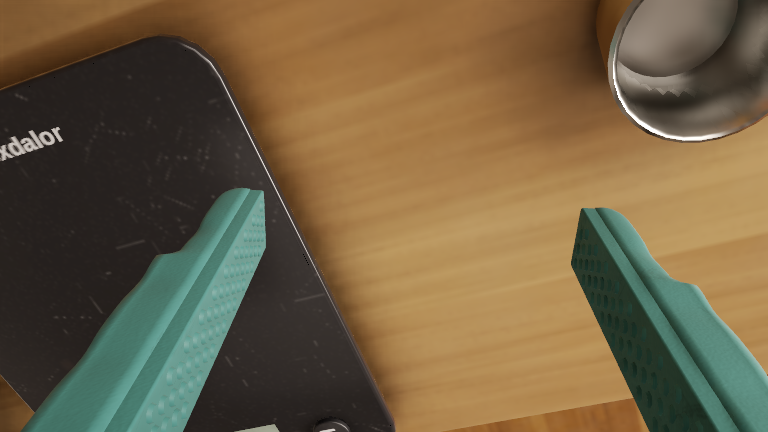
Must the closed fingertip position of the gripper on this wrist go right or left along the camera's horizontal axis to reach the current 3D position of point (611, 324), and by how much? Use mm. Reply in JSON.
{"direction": "right", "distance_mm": 38}

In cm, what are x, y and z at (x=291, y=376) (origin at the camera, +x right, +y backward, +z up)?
(-4.2, -29.0, -7.3)

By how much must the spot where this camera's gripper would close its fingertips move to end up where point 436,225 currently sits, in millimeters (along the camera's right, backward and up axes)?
(12, -95, -1)

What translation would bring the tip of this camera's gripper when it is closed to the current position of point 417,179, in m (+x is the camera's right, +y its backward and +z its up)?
(0.004, -0.084, 0.017)

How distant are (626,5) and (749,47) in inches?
2.13

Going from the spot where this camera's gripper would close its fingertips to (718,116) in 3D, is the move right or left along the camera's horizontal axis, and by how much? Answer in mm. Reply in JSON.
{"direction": "right", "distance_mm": 93}

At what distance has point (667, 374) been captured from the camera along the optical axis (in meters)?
0.108

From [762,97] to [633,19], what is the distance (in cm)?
4.7

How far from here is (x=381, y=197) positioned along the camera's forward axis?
0.258 metres

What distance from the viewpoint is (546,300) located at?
280mm

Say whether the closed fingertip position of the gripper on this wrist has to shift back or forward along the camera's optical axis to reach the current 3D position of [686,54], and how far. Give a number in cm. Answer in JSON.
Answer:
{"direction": "forward", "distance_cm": 4.8}

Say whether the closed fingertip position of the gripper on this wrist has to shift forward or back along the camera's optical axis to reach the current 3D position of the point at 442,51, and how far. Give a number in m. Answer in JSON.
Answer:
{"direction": "forward", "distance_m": 0.057}

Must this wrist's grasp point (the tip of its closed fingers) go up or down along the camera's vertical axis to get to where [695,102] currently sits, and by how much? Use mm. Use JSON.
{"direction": "up", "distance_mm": 39}

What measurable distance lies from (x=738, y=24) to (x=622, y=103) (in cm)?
5.6

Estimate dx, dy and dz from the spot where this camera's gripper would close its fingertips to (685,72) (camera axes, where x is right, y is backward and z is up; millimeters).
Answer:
(93, -50, 52)

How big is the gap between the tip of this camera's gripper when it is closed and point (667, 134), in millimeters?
84

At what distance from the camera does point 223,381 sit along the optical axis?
0.295 meters

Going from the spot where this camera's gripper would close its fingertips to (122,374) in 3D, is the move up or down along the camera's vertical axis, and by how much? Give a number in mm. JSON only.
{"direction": "down", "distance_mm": 21}

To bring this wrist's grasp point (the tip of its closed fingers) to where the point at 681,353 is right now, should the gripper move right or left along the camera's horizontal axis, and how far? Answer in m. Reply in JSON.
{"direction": "right", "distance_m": 0.041}

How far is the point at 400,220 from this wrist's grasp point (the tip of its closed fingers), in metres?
0.095
